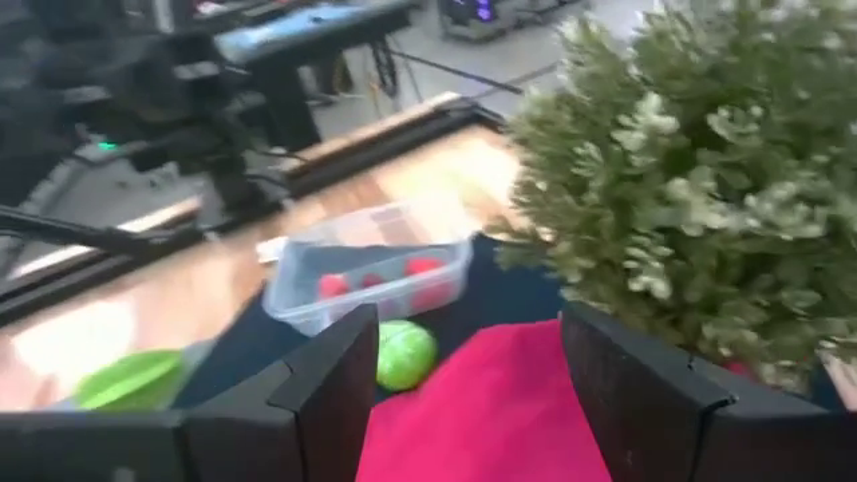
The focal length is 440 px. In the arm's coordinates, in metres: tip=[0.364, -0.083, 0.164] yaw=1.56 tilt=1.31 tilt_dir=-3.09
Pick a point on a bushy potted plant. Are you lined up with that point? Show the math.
Bushy potted plant: at (696, 188)
Spot straight below the gripper: below the picture
Gap right in the picture: about 0.078 m
Gap up in the picture: about 0.050 m
Picture right, in the arm's axes = (cos(yaw), sin(yaw)) = (cos(1.56), sin(1.56)) = (0.011, 1.000)
Picture up, in the arm's axes = (-sin(yaw), cos(yaw)) = (-1.000, 0.011)
Move = gap right * picture right + gap up * picture up = 0.078 * (0.011, 1.000) + 0.050 * (-1.000, 0.011) = (-0.049, 0.079) m
New position = tip + move = (0.364, -0.083) + (-0.049, 0.079) = (0.315, -0.004) m
Length of the move = sqrt((-0.049)^2 + 0.079^2) = 0.093 m
Lined up (within 0.02 m)? 0.093 >= 0.02, so no
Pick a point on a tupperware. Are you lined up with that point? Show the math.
Tupperware: at (375, 268)
Spot straight below the gripper: below the picture
Gap right in the picture: about -0.106 m
Gap up in the picture: about 0.264 m
Picture right, in the arm's axes = (cos(yaw), sin(yaw)) = (cos(1.56), sin(1.56)) = (0.011, 1.000)
Picture up, in the arm's axes = (-sin(yaw), cos(yaw)) = (-1.000, 0.011)
Move = gap right * picture right + gap up * picture up = -0.106 * (0.011, 1.000) + 0.264 * (-1.000, 0.011) = (-0.265, -0.103) m
New position = tip + move = (0.364, -0.083) + (-0.265, -0.103) = (0.099, -0.186) m
Length of the move = sqrt((-0.265)^2 + (-0.103)^2) = 0.284 m
Lined up (within 0.02 m)? 0.284 >= 0.02, so no
